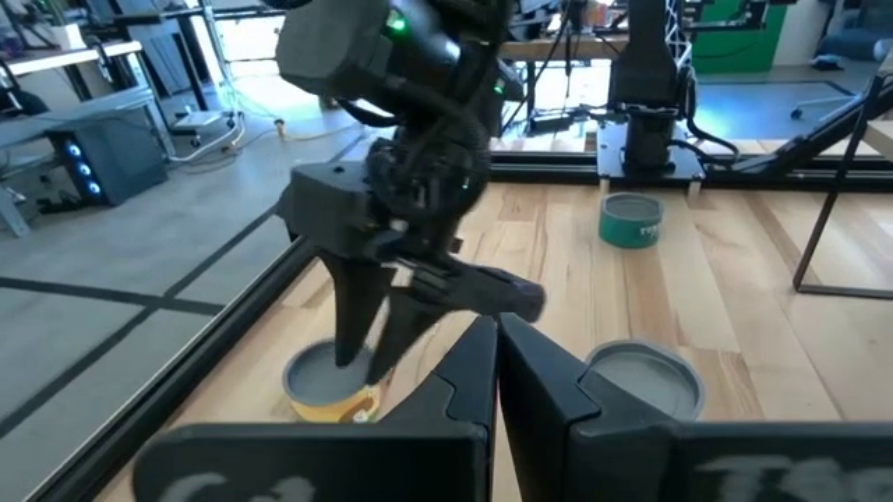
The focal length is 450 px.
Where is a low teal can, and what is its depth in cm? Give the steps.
Location: (631, 209)
Edge pixels: (601, 217), (660, 223)
Span in the image = sqrt((660 - 601)**2 + (223 - 217)**2) = 59 px
Physical span ~ 5.9 cm
Depth = focal length * physical span / span in the image = 450 * 5.9 / 59 = 45.0 cm
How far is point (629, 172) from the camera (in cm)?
57.4
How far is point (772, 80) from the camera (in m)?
3.595
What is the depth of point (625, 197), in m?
0.497
